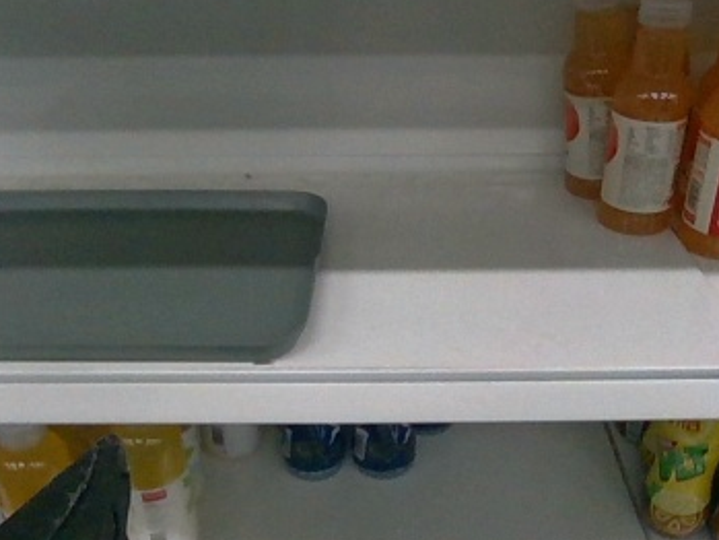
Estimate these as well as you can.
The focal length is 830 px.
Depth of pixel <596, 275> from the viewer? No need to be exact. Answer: Seen from the camera, pixel <596, 275> lies at a depth of 66 cm.
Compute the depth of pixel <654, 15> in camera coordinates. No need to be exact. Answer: Along the camera's viewing axis, pixel <654, 15> is 64 cm out.
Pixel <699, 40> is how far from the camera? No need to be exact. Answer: The distance from the camera to pixel <699, 40> is 69 cm.
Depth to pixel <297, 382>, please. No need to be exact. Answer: From the lens, pixel <297, 382> is about 54 cm away.
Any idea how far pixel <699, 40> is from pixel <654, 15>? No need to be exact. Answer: The vector from pixel <699, 40> to pixel <654, 15> has a length of 7 cm.
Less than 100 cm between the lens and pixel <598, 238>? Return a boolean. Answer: true
